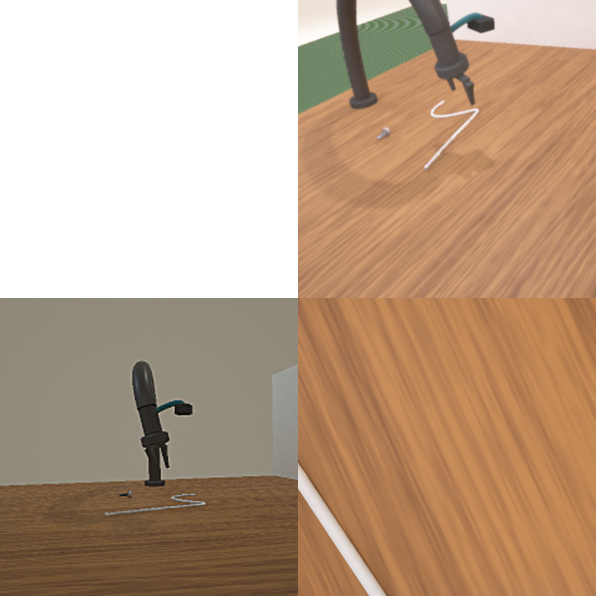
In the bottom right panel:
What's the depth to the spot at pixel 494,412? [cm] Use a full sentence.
The depth of the spot at pixel 494,412 is 24.8cm.
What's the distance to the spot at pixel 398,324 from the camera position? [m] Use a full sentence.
Seen from the camera, the spot at pixel 398,324 lies at a depth of 0.253m.
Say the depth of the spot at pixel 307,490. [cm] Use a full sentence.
The spot at pixel 307,490 sits 24.8cm from the camera.
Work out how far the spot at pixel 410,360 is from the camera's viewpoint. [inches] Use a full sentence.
The spot at pixel 410,360 has a depth from the camera of 9.9in.
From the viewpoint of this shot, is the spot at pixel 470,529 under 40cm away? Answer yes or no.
yes
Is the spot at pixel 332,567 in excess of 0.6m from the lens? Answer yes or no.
no
